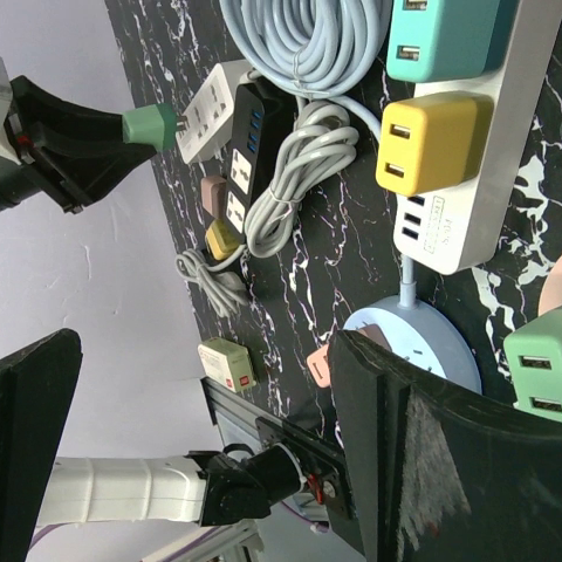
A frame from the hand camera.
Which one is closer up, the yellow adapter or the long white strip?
yellow adapter
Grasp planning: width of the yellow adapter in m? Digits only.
0.051
